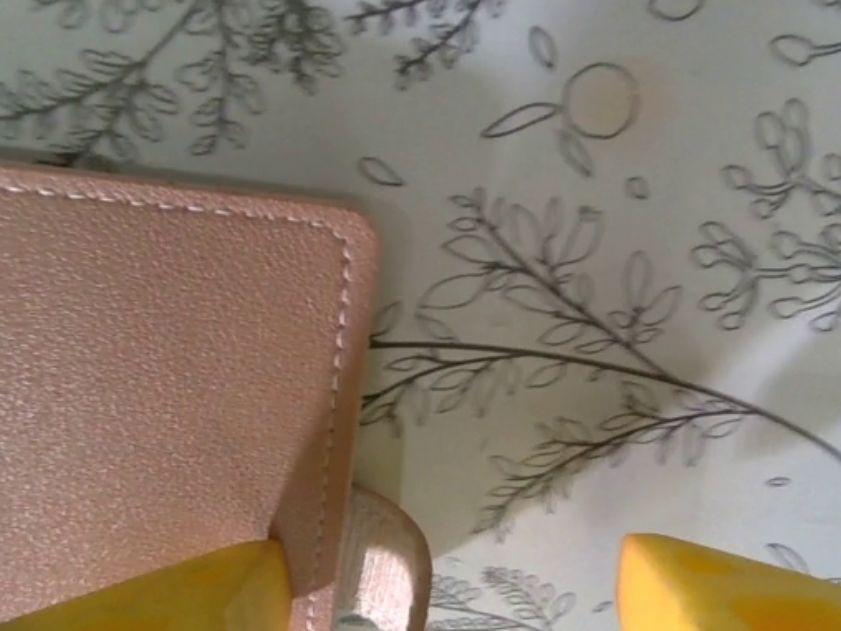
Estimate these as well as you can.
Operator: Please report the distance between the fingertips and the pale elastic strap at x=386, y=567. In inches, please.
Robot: 0.4 in
